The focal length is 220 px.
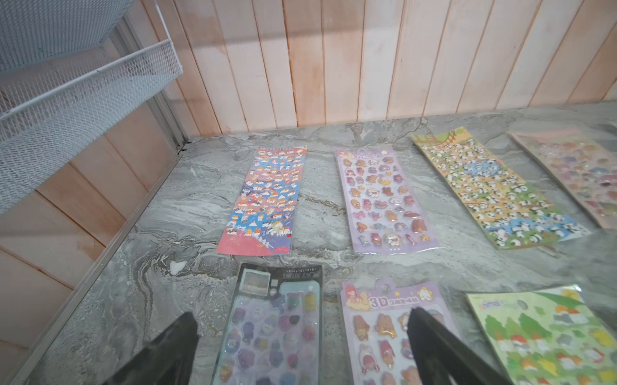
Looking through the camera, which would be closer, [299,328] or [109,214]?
[299,328]

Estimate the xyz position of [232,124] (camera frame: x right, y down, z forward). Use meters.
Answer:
(-0.158, -0.152, 0.486)

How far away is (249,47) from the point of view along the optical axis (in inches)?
15.56

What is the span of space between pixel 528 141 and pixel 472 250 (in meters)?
0.240

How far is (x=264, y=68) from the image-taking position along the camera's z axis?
0.415 metres

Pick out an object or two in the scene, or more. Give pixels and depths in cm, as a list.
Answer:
- dark-framed sheet (273, 333): 20.1 cm
- lilac sheet (377, 336): 19.1 cm

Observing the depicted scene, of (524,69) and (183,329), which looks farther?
(524,69)

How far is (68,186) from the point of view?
0.949 ft

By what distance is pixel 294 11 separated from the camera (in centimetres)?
36.3

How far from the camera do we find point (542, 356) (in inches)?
6.67

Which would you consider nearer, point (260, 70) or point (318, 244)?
point (318, 244)

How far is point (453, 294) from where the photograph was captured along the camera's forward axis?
0.208m

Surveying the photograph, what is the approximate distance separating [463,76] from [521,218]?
0.976 feet

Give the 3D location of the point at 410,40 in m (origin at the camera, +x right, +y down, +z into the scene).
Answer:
(0.192, -0.262, 0.385)

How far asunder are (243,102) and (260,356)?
1.392 feet

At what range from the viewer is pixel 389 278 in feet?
0.735

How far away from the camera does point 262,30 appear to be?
38.0 centimetres

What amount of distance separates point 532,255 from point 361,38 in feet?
1.254
